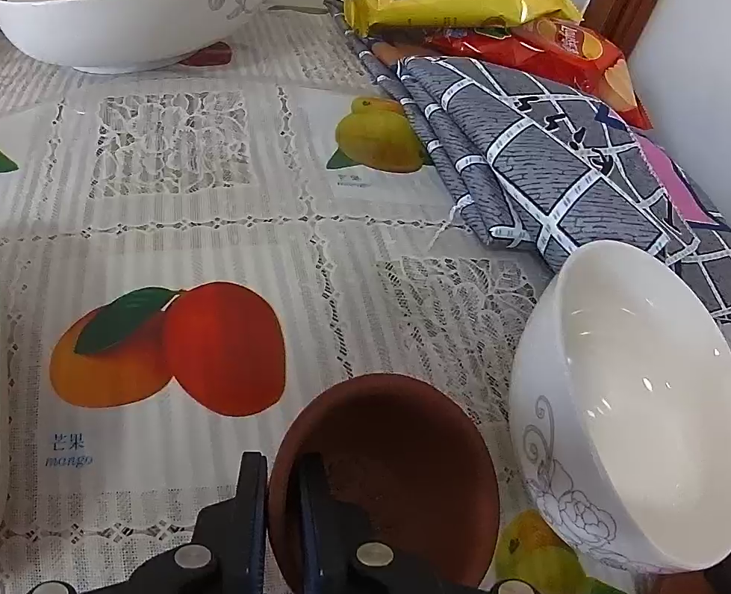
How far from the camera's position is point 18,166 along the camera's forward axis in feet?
0.57

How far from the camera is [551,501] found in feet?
0.39

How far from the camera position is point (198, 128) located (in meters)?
0.22

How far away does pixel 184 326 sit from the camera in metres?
0.15

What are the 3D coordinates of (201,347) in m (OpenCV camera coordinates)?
(-0.056, 0.017, 0.151)

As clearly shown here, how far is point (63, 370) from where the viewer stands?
130 millimetres

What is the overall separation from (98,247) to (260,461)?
117 mm

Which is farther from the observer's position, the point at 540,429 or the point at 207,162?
the point at 207,162

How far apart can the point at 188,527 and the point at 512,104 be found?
0.27m

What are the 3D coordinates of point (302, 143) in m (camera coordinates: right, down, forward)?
(-0.030, -0.081, 0.231)

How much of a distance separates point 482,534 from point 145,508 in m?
0.10

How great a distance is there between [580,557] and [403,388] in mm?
112

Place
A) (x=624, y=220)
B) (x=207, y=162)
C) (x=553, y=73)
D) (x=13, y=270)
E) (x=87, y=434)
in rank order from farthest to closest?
(x=553, y=73)
(x=207, y=162)
(x=624, y=220)
(x=13, y=270)
(x=87, y=434)

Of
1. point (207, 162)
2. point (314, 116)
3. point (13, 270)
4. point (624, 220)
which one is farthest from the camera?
point (314, 116)

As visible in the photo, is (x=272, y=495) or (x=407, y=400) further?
(x=407, y=400)

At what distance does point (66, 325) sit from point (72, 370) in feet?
0.06

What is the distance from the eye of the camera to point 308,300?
17.5 centimetres

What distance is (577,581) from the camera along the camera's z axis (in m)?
0.14

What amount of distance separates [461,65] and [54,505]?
0.29 m

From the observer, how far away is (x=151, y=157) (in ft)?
0.65

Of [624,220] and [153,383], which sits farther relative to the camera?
[624,220]

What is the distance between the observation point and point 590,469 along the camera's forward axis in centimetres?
10.3

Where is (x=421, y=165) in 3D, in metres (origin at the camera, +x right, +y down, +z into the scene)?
(0.033, -0.074, 0.253)
